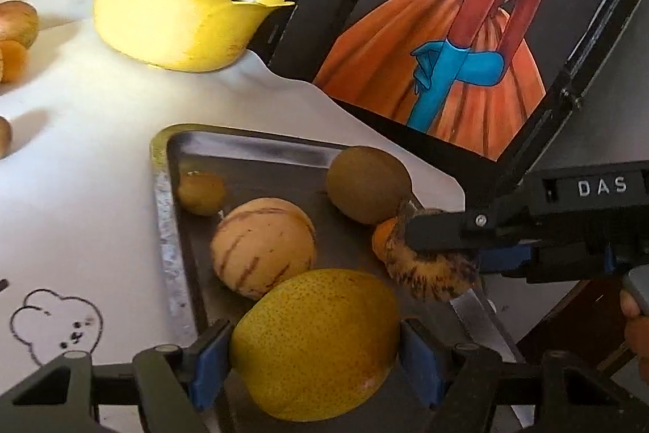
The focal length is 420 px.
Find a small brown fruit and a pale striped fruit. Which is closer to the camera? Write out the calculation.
Small brown fruit: at (201, 192), depth ≈ 23.2 cm
Pale striped fruit: at (263, 253), depth ≈ 18.9 cm
Compare the depths: 18.9 < 23.2
Answer: pale striped fruit
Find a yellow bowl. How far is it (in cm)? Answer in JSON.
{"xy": [177, 20], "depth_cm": 31.3}
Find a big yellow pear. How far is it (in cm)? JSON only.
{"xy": [316, 341], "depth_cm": 12.5}
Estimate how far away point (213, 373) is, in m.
0.12
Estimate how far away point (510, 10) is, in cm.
75.0
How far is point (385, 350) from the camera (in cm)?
13.2
